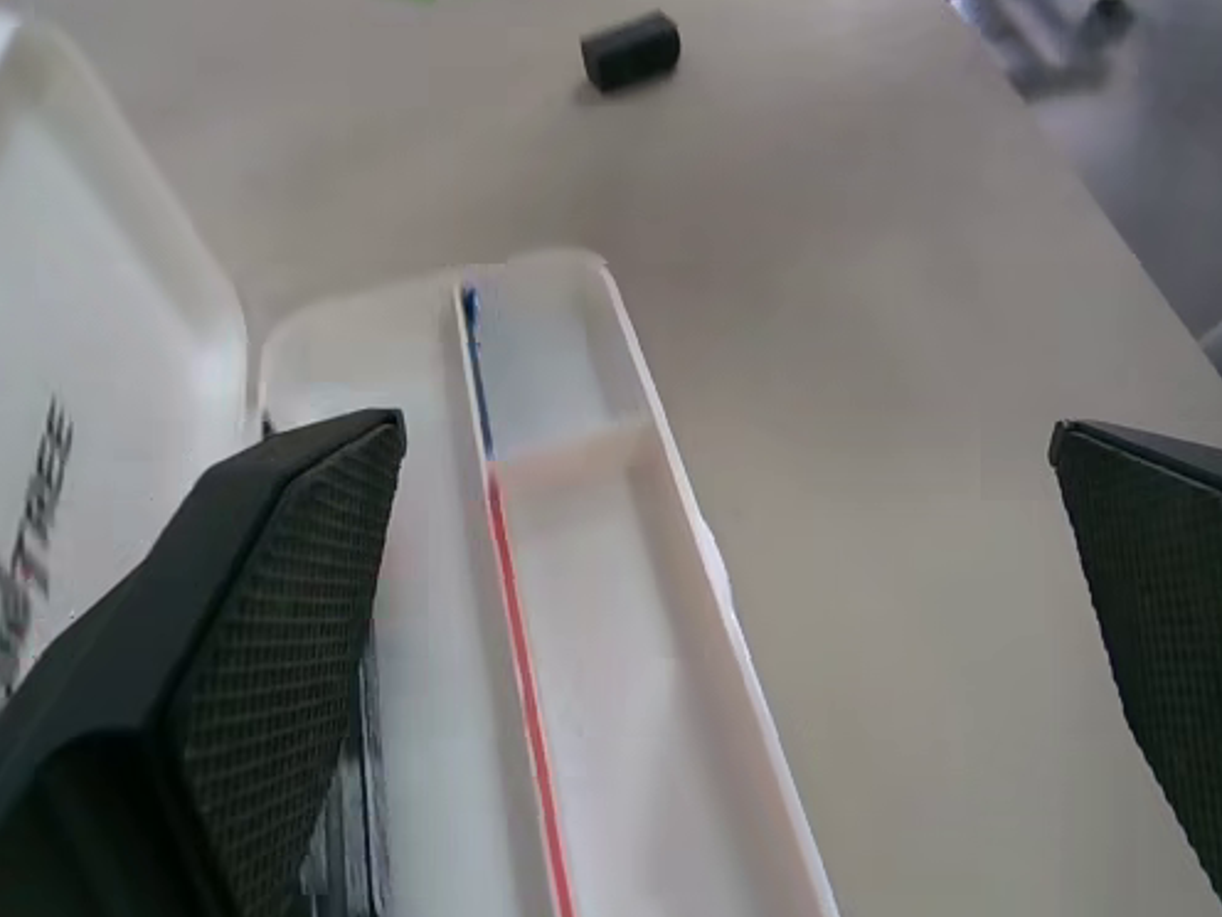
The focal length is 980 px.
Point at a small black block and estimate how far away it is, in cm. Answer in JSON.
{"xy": [629, 50], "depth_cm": 31.9}
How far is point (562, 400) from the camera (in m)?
0.23
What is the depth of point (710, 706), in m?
0.17
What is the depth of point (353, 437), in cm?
9.1
